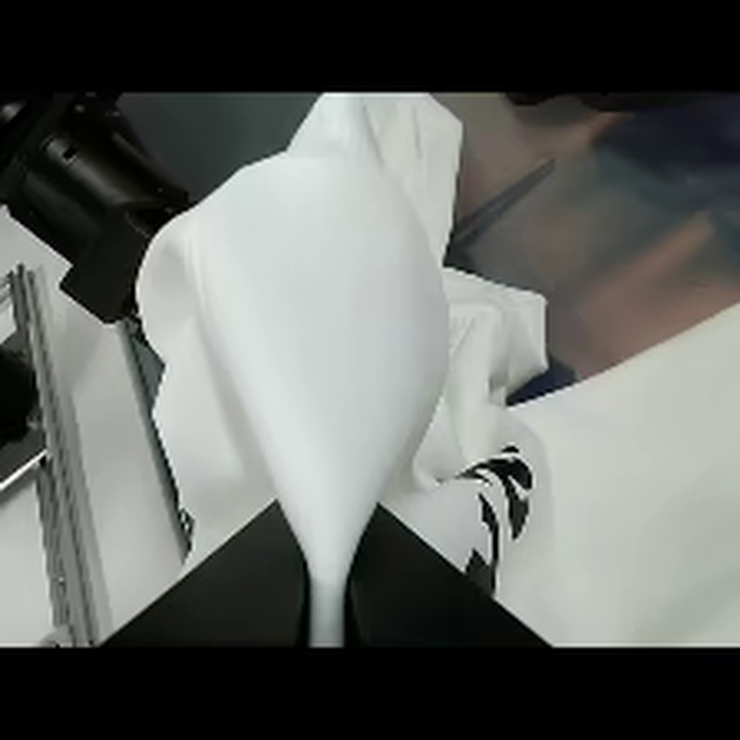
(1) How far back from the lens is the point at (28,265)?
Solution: 87.8 cm
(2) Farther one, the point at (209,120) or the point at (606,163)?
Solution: the point at (209,120)
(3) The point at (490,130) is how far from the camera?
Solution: 59.5 cm
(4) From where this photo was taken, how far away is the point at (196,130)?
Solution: 86.0 cm
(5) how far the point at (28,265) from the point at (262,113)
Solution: 32.3 cm
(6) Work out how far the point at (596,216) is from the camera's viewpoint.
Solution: 49.3 cm
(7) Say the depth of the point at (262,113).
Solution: 80.2 cm
